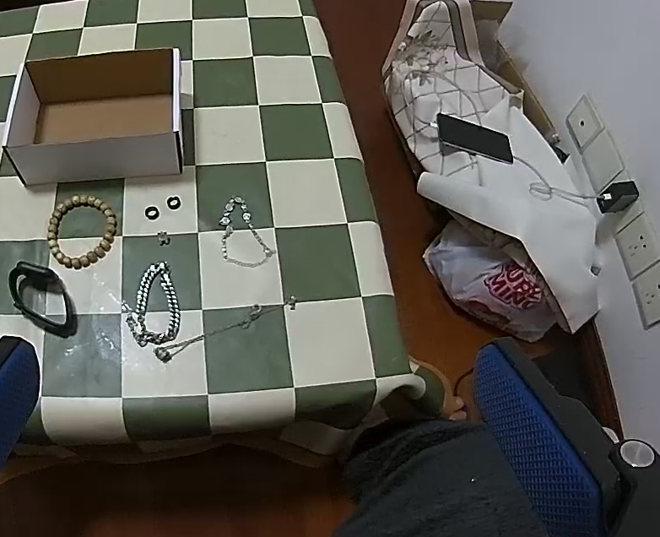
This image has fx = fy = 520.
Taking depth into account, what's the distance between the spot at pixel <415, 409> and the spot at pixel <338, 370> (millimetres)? 131 mm.
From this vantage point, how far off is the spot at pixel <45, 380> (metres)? 0.405 m.
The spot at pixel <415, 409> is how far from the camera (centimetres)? 54.2 cm.
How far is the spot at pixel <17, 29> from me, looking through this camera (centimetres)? 55.4 cm.
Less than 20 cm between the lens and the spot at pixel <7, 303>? Nope.
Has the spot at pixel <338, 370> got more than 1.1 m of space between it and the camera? Nope.
